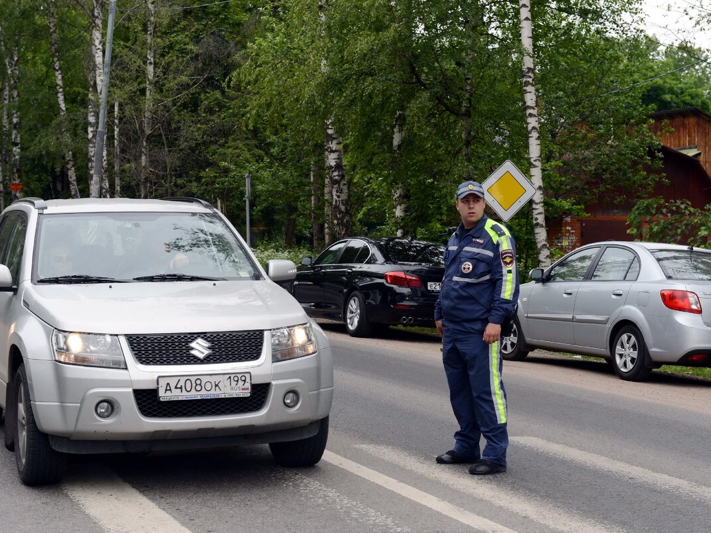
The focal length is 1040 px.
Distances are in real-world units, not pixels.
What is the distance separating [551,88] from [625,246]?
36.7ft

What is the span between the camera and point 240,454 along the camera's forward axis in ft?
22.5

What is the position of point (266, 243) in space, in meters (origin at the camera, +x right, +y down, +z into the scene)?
(-3.34, -0.86, 38.75)

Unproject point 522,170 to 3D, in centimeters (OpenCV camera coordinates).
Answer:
(363, -208, 2250)

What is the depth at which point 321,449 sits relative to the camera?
6.31 m

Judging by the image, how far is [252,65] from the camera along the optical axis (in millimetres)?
28267

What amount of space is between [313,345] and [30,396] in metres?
1.58

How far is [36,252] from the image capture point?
21.9 ft

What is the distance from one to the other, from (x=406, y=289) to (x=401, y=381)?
4.93m

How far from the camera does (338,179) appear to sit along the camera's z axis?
24469 millimetres

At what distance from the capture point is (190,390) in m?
5.46

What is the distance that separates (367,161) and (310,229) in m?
30.8

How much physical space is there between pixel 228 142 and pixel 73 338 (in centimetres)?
3684

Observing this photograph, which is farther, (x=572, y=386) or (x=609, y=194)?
(x=609, y=194)

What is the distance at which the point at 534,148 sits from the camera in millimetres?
18436

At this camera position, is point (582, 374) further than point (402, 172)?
No

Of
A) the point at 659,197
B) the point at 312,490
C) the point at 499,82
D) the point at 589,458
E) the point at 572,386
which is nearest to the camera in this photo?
the point at 312,490

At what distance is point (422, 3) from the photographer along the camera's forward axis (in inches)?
758

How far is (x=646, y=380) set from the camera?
37.4ft

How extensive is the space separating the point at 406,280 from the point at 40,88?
39079mm

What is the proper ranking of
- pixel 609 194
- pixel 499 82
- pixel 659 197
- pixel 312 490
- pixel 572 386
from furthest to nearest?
pixel 609 194 > pixel 499 82 > pixel 659 197 > pixel 572 386 > pixel 312 490

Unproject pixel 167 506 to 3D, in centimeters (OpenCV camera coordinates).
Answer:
(-99, 126, 545)

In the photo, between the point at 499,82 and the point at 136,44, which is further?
the point at 136,44
